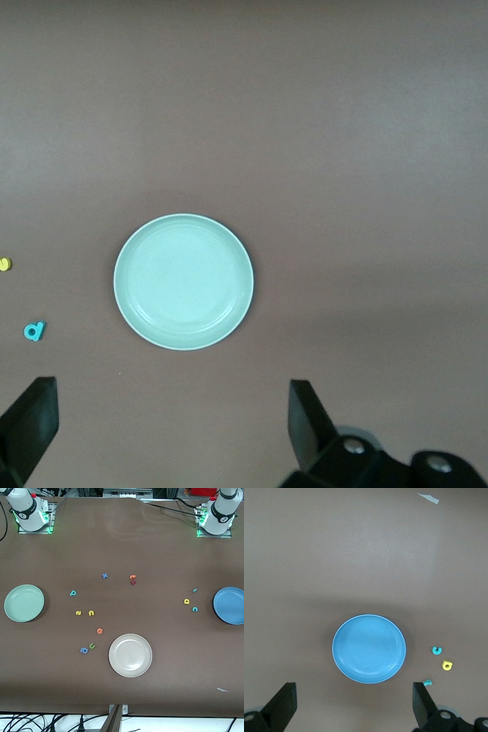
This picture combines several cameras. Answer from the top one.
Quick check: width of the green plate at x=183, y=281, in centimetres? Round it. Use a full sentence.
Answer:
The physical width of the green plate at x=183, y=281 comes out to 20 centimetres.
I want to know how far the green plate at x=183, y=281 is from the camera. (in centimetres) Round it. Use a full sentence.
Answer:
The camera sees the green plate at x=183, y=281 at a depth of 58 centimetres.
